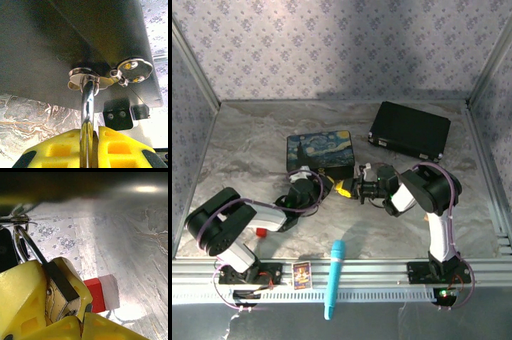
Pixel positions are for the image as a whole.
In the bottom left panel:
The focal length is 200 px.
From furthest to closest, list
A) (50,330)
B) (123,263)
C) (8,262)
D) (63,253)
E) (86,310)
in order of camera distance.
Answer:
(63,253) → (123,263) → (8,262) → (86,310) → (50,330)

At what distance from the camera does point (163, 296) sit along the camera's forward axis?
0.13 m

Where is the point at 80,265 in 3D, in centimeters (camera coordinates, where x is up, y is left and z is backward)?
(-3.3, 1.2, -70.1)

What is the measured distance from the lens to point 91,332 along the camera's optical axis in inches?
2.89

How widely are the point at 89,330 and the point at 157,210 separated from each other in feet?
0.26

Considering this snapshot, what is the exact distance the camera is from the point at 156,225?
12.1 cm

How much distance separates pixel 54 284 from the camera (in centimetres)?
9.5

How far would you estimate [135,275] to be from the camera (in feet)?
0.57

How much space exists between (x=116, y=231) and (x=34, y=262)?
0.12m

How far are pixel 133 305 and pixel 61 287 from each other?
12.7 centimetres

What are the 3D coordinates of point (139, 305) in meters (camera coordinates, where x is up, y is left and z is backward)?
(-0.046, -0.051, -0.185)

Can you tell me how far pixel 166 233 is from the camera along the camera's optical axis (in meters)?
0.11

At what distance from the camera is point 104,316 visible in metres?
0.40

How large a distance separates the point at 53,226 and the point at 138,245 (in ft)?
1.74

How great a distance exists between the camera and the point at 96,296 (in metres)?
0.37

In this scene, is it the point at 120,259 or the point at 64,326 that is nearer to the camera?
the point at 64,326

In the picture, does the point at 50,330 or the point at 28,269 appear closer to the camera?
the point at 50,330
